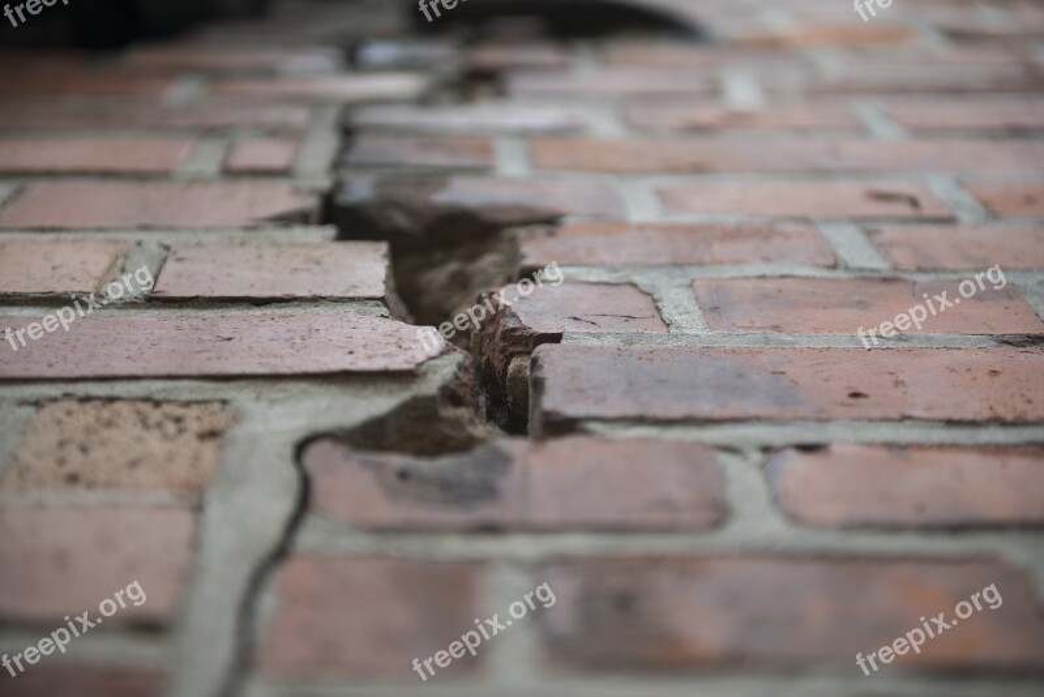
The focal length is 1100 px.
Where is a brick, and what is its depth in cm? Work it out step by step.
Pixel: (522, 487)
Edge pixels: (315, 491), (722, 483)
Apparent size = √((722 − 315)² + (491 − 483)²) = 407 px
Physical size ≈ 20.5 cm
Distance from the camera = focal length × physical size / apparent size = 1100 × 20.5 / 407 = 55.4 cm
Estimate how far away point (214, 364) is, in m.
0.619
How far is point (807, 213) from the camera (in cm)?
78.6
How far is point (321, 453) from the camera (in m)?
0.571
